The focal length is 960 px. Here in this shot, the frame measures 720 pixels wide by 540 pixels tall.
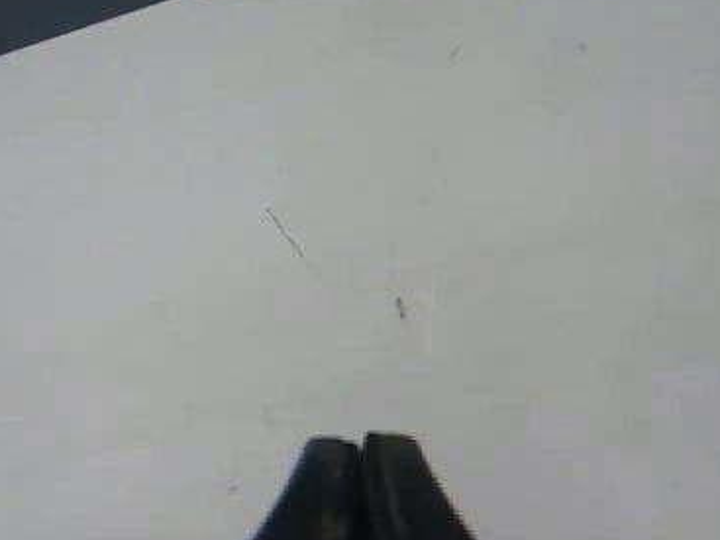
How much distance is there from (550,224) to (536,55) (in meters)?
0.069

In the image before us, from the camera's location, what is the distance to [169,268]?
367mm

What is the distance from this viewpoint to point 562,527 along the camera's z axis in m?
0.285

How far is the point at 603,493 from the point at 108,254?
0.677 ft

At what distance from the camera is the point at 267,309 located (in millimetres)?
346

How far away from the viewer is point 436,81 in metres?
0.361

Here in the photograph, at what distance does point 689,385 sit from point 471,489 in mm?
72

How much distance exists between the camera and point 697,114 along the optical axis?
1.055 ft

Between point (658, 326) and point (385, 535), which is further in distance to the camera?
point (658, 326)

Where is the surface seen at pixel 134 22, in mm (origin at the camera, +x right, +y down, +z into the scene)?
(-99, -109, 424)

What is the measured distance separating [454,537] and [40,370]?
12.02 inches

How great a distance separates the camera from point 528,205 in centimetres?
32.9

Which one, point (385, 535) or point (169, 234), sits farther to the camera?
point (169, 234)

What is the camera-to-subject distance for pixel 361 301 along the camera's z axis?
13.19 inches

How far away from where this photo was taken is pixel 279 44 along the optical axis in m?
0.392

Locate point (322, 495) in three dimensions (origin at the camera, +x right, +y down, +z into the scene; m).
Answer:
(-0.004, 0.023, 0.099)

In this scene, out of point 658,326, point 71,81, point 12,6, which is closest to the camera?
point 658,326

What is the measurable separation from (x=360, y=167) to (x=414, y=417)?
98 millimetres

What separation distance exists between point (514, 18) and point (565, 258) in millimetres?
101

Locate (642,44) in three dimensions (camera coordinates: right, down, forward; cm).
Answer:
(9.9, -7.9, 33.9)

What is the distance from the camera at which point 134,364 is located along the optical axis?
355mm

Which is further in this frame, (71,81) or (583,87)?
(71,81)

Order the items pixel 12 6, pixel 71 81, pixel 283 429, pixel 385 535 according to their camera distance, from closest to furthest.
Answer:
pixel 385 535 → pixel 283 429 → pixel 71 81 → pixel 12 6
